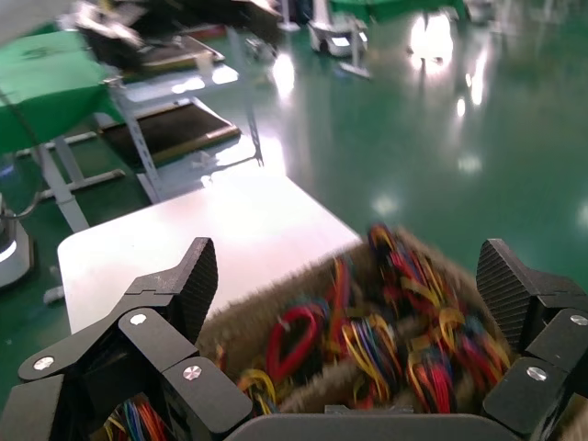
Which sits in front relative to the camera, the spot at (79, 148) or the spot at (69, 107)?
the spot at (69, 107)
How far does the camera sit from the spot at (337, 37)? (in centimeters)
around 381 centimetres
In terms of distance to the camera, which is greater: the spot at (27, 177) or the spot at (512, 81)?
the spot at (512, 81)
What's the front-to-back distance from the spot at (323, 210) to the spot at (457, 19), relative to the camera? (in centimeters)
around 363 centimetres
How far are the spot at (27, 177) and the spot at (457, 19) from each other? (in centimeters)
around 457 centimetres
